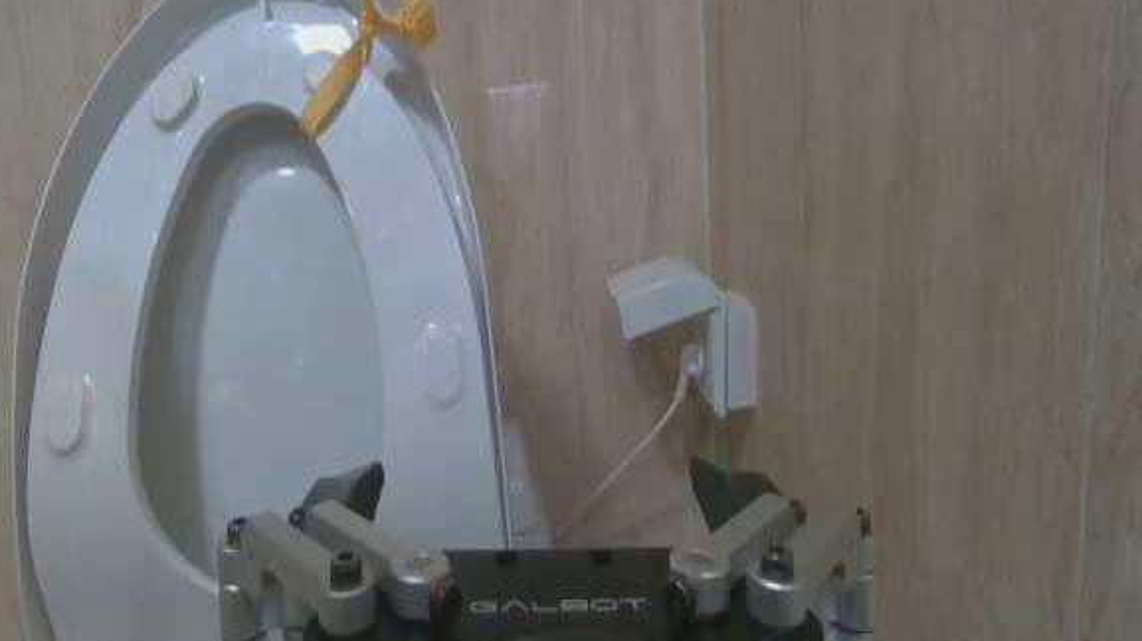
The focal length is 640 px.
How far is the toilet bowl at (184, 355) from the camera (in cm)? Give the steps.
True span: about 39.4 cm
Edges: (17, 368), (489, 334)
Span in pixels = sqrt((489 - 17)^2 + (368 - 334)^2) = 473 px
Distance = focal length * true span / span in pixels = 640 * 39.4 / 473 = 53.3 cm
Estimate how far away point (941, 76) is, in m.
0.39
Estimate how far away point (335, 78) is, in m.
0.52
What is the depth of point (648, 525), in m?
0.82
